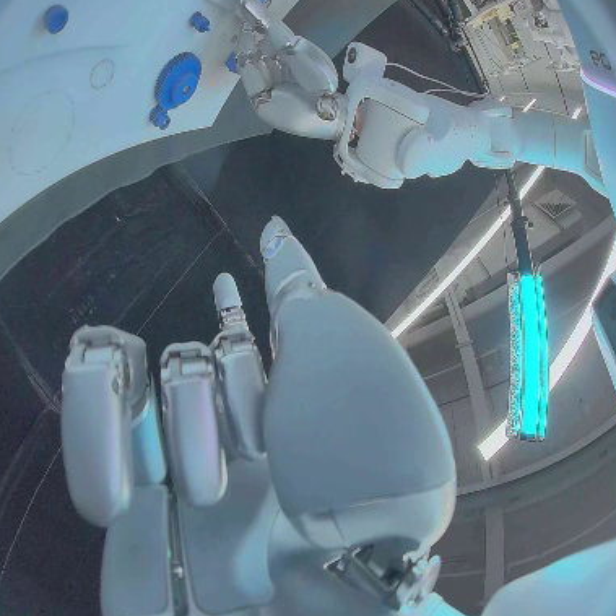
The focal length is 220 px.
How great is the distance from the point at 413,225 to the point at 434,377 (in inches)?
83.93

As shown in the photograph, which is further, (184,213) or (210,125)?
(184,213)

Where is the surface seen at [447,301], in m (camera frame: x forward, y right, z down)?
(2.794, 1.990, -0.089)

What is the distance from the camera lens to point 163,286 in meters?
0.702

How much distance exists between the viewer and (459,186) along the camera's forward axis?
3.750 feet

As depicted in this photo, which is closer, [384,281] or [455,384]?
[384,281]

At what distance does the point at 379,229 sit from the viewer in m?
1.213

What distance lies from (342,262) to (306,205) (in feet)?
1.112

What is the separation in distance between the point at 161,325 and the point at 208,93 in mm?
631

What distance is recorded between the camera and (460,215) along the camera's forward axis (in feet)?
4.016

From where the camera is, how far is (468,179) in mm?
1128

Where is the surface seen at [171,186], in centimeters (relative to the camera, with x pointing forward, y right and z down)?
(84.2, -62.4, -46.4)

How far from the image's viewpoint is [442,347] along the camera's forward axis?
8.925ft

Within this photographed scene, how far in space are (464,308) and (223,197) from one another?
10.961 ft

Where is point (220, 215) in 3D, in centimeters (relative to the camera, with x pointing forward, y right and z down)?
(105.2, -45.1, -39.2)

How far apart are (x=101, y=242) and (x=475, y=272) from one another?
401.1cm

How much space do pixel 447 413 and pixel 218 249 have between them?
2.982 metres

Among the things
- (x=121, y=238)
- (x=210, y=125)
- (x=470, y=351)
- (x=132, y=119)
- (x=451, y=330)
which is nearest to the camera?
(x=132, y=119)

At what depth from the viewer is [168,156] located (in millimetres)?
296

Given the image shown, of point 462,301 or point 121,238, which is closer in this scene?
point 121,238

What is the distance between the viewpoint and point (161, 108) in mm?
181

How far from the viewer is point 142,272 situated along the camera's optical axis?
2.138 feet

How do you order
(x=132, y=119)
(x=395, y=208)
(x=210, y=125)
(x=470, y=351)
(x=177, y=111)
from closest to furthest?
(x=132, y=119) → (x=177, y=111) → (x=210, y=125) → (x=395, y=208) → (x=470, y=351)
